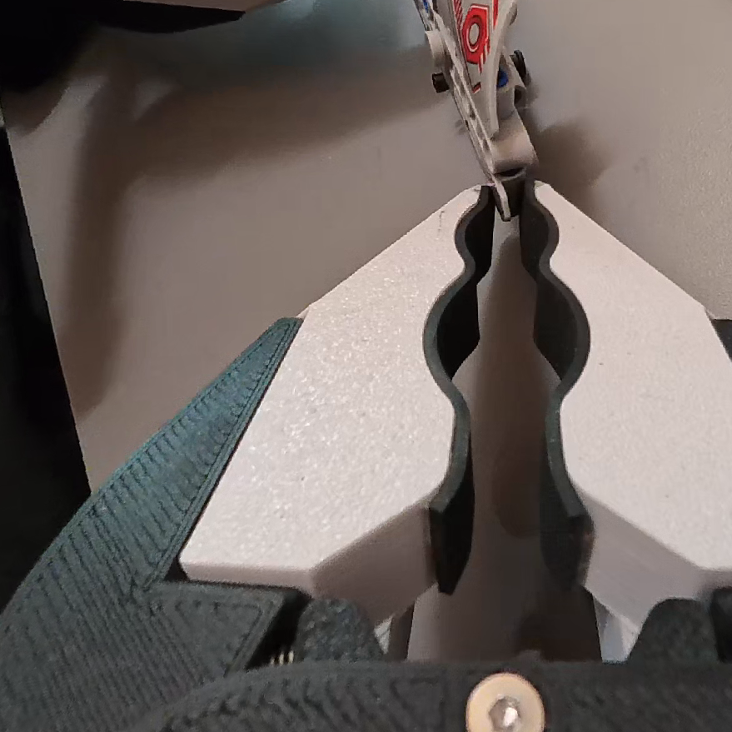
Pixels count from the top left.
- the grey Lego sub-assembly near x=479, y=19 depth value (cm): 11
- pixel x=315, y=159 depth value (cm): 21
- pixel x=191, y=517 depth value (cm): 8
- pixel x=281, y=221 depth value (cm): 21
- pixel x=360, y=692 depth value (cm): 6
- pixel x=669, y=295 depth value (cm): 9
